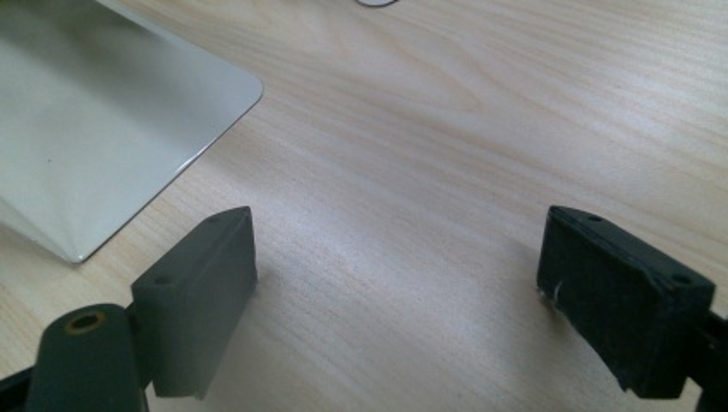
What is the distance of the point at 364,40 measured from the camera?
153 millimetres

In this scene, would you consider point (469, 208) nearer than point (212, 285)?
No

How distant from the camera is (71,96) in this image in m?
0.14

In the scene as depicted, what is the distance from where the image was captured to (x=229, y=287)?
77mm

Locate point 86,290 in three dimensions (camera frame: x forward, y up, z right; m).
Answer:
(0.103, -0.024, -0.077)

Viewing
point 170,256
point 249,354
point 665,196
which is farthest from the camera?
point 665,196

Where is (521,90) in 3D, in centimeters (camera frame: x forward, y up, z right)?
(13.8, 4.3, 5.9)

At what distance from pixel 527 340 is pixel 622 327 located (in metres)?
0.03

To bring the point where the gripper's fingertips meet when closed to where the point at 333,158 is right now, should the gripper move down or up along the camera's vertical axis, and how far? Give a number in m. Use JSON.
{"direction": "up", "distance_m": 0.022}

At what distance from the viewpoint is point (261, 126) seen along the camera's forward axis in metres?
0.13

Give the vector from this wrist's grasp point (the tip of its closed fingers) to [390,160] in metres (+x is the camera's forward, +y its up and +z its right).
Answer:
(0.011, 0.021, 0.000)

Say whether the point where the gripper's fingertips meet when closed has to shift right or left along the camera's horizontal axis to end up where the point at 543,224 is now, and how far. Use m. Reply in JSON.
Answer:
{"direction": "right", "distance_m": 0.045}

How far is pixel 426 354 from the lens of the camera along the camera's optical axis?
0.10m

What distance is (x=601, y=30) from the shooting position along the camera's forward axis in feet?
0.51

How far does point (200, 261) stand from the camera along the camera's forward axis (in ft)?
0.22

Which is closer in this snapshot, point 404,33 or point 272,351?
point 272,351

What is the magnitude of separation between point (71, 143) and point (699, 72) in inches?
9.10

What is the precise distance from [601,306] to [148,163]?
0.434ft

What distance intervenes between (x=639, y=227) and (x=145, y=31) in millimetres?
197

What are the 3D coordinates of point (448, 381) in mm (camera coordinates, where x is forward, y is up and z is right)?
(92, -44, 21)

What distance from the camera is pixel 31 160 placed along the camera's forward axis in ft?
0.41

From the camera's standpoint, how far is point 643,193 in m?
0.12

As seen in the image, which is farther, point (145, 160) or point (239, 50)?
point (239, 50)

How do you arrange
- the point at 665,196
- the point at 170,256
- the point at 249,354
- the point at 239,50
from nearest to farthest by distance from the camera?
the point at 170,256, the point at 249,354, the point at 665,196, the point at 239,50

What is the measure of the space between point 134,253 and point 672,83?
7.67 inches

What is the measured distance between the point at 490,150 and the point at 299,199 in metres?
0.07

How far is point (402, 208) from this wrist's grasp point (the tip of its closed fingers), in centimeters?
0.7
